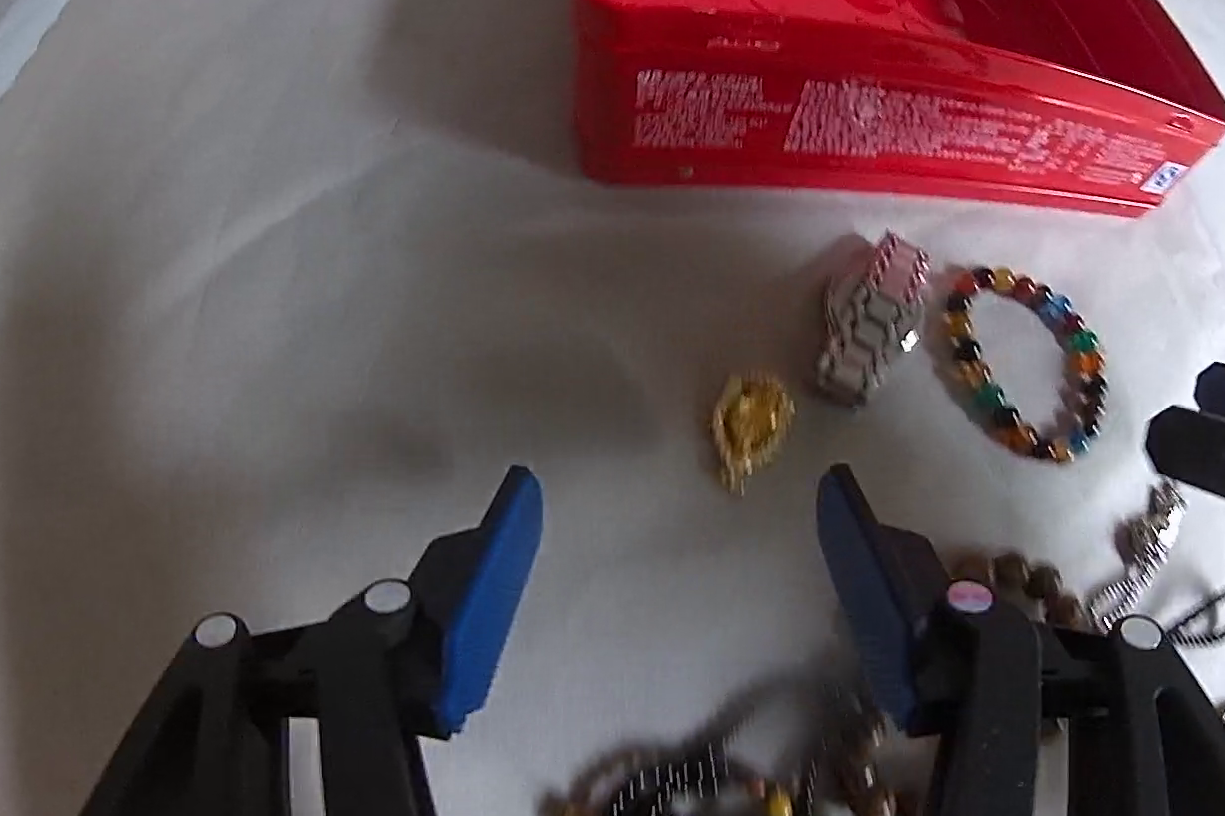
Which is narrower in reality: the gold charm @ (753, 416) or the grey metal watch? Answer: The gold charm
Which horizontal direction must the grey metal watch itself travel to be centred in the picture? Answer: Left
